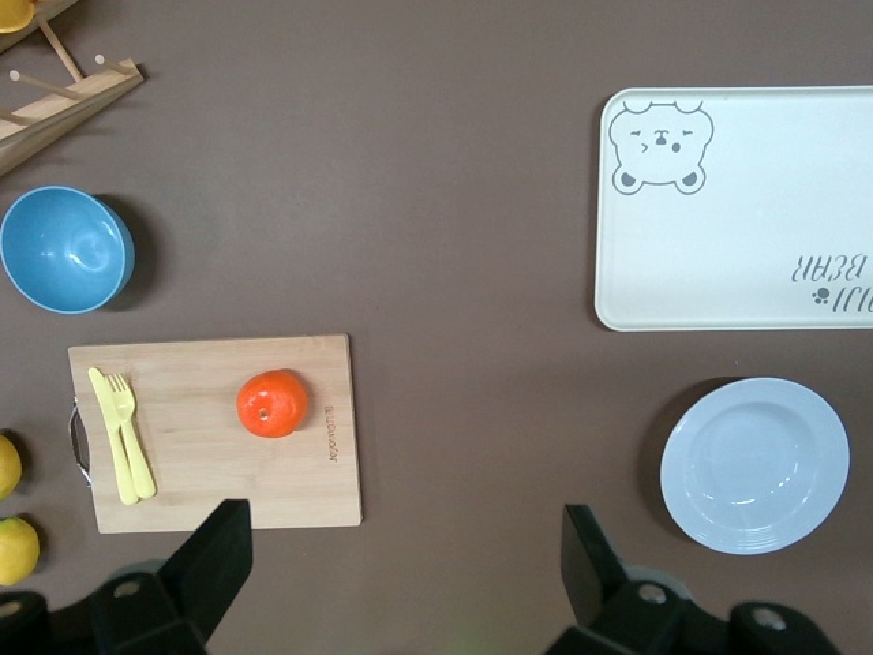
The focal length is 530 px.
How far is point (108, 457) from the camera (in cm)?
63.8
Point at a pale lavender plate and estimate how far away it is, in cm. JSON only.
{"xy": [755, 466], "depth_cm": 64.2}
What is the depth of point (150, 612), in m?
0.100
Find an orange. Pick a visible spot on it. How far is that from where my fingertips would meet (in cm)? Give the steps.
Where the fingertips would meet: at (407, 533), depth: about 16.4 cm
Orange: at (273, 404), depth: about 56.7 cm
Ahead = object depth - fingertip depth = 56.7 - 16.4 = 40.3 cm
Right of the fingertips: about -16.9 cm
Down from the fingertips: about 1.4 cm
Total distance = sqrt(ahead^2 + right^2 + down^2) = sqrt(40.3^2 + (-16.9)^2 + 1.4^2) = 43.7 cm
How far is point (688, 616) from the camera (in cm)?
10.5
